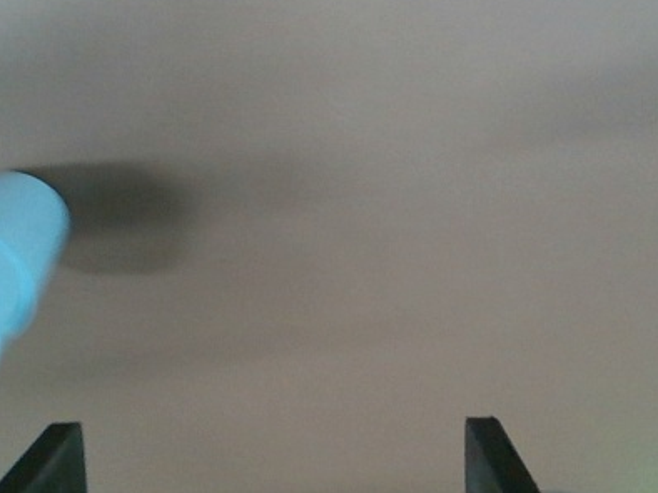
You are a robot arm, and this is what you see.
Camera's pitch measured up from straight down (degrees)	31
